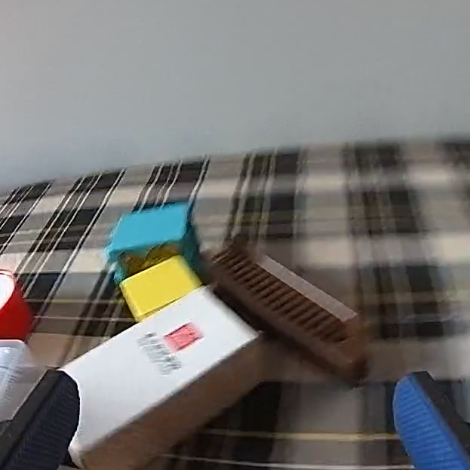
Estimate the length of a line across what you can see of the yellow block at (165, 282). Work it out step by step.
Real size ≈ 3.1 cm
Edges: (127, 304), (191, 268)
Size in the image = √((191 − 127)² + (304 − 268)²) = 73 px
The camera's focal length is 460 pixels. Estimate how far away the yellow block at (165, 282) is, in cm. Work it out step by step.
Depth = focal length × real size / size in the image = 460 × 3.1 / 73 = 19.5 cm
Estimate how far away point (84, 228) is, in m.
0.300
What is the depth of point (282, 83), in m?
0.309
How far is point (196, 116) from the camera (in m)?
0.334
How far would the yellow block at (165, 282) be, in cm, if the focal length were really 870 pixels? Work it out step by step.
Depth = focal length × real size / size in the image = 870 × 3.1 / 73 = 36.9 cm
